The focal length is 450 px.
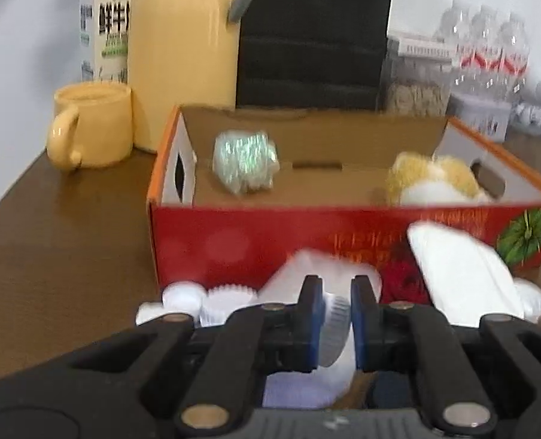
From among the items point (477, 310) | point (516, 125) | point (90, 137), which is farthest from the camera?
point (516, 125)

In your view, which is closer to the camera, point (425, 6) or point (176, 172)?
point (176, 172)

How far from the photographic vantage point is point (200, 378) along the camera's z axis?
0.245 ft

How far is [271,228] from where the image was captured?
11.30 inches

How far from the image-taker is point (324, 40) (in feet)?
2.024

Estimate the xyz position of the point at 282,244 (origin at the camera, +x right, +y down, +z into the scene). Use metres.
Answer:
(0.007, 0.017, 0.295)

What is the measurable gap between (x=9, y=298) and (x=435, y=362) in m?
0.310

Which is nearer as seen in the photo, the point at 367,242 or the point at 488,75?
the point at 367,242

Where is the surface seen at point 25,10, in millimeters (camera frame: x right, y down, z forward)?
(-456, -353, 652)

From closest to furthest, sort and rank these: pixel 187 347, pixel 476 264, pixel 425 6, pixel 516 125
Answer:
1. pixel 187 347
2. pixel 476 264
3. pixel 425 6
4. pixel 516 125

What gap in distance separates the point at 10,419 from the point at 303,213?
9.35 inches

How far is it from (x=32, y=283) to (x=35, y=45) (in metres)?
0.575

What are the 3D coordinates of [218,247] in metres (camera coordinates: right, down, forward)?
(-0.034, 0.018, 0.291)

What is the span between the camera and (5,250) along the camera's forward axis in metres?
0.335

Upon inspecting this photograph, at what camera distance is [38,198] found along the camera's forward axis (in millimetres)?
413

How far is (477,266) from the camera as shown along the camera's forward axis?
28.1cm

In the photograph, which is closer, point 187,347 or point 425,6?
point 187,347

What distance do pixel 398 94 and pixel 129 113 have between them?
0.400 m

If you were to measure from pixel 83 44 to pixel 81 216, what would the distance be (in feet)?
0.982

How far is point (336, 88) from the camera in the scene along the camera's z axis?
2.131ft

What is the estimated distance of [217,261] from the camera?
29.7 cm

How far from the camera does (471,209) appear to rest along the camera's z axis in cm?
30.1

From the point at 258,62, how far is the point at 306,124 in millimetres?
193
